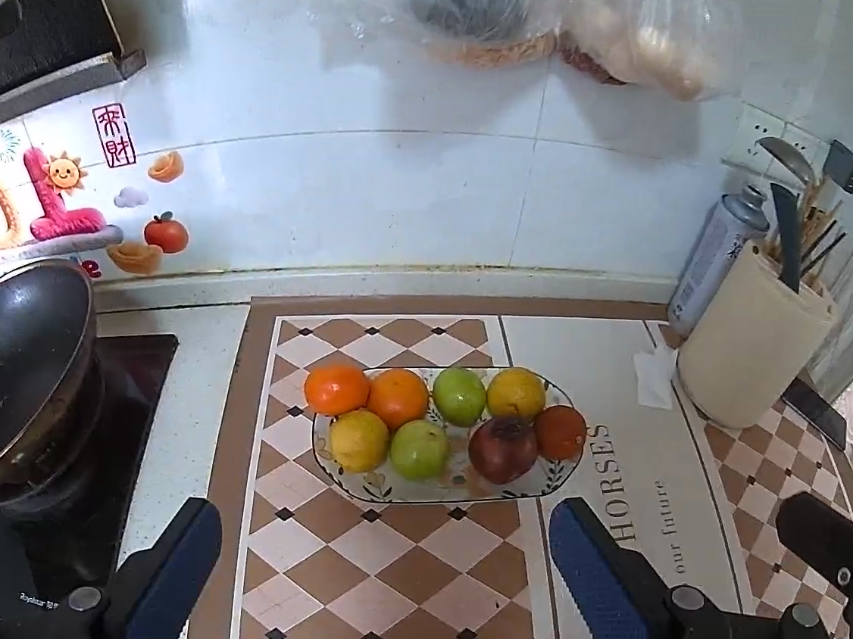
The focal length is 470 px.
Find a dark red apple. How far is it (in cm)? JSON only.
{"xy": [503, 451], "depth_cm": 40.3}
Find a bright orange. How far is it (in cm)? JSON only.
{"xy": [335, 389], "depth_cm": 43.5}
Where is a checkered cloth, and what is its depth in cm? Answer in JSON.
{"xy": [381, 618], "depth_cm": 36.8}
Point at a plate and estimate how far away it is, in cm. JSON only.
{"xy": [457, 485], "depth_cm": 43.9}
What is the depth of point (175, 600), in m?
0.084
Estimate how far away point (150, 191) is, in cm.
48.2
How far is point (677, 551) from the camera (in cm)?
39.1
